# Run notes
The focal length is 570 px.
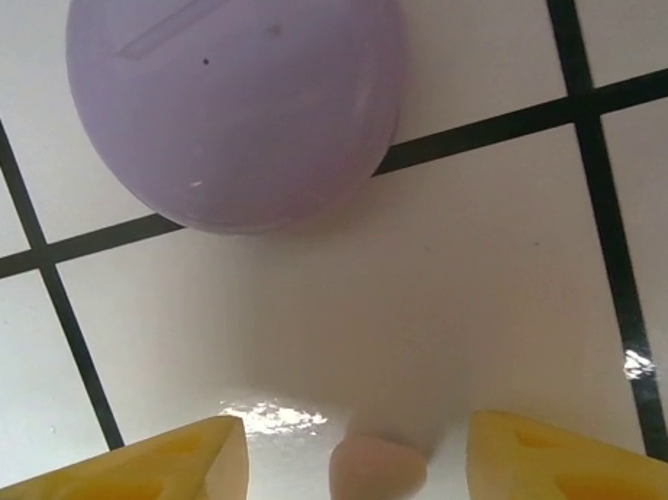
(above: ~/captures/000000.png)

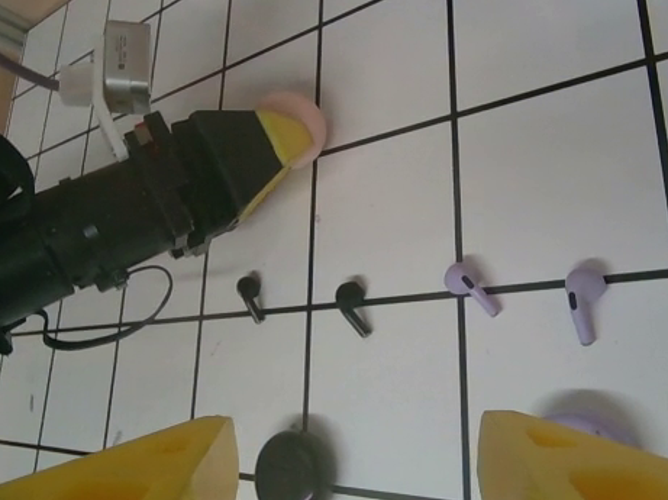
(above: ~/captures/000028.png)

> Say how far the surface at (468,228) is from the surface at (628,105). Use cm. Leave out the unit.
9.4
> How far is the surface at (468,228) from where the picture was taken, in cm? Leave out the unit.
29.6
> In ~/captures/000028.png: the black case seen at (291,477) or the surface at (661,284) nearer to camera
surface at (661,284)
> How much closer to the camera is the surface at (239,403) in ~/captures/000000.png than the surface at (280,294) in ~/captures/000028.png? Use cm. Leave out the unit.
25.8
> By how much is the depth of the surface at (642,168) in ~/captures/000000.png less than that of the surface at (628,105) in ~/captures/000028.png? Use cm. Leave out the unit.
17.6
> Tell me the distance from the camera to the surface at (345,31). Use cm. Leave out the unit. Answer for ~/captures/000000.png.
7.4
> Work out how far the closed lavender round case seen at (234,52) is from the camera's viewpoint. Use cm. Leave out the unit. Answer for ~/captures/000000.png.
7.6
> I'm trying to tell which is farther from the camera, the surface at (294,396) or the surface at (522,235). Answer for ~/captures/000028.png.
surface at (294,396)
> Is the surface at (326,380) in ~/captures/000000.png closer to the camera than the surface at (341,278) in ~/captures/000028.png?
Yes.
